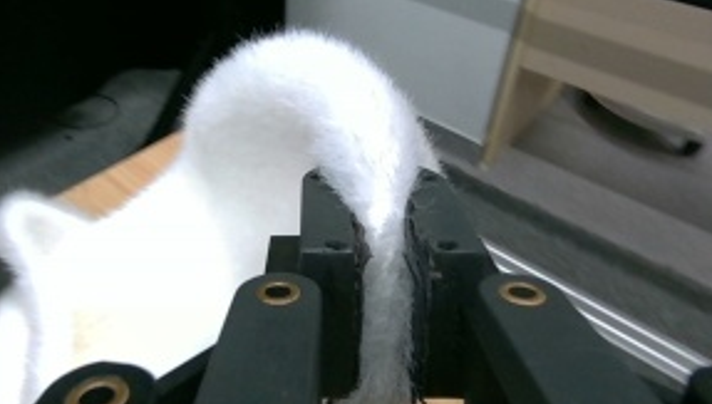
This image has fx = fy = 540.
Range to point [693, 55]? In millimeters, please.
1111mm, roughly.

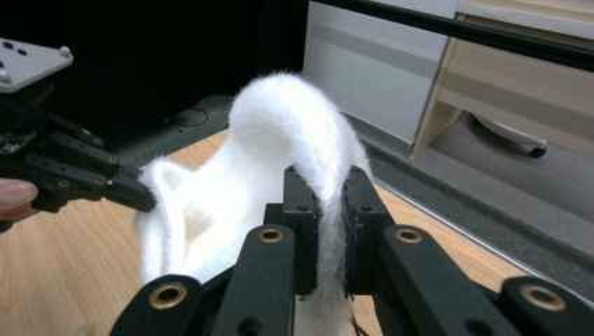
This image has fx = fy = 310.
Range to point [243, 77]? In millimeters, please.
1797mm, roughly.

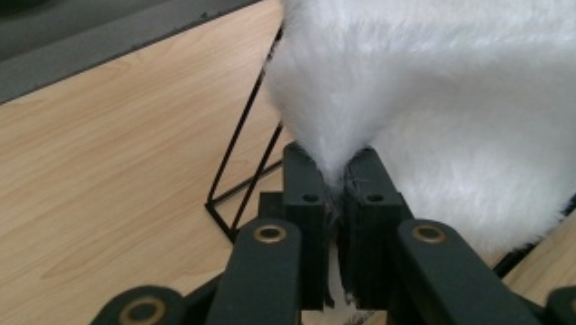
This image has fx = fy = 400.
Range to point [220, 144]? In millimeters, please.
322mm, roughly.

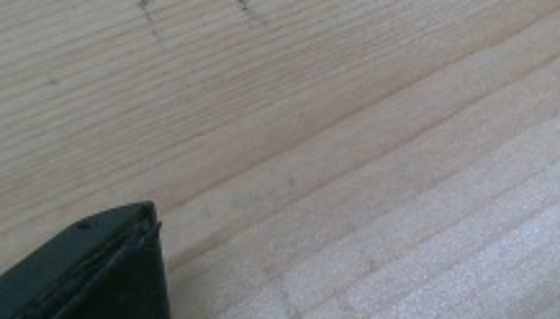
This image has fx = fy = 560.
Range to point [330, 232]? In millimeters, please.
104mm, roughly.

